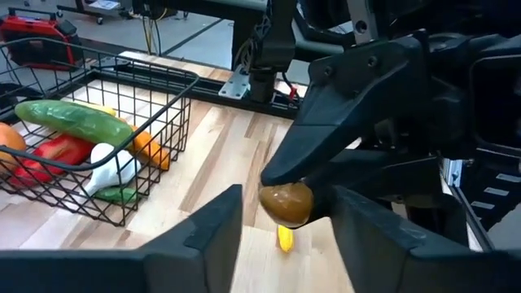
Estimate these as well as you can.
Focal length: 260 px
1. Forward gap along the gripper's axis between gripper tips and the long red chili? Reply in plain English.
The remaining forward travel before the fingers are even with the long red chili is 0.232 m.
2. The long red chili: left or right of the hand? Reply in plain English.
With respect to the fingers, the long red chili is located on the left.
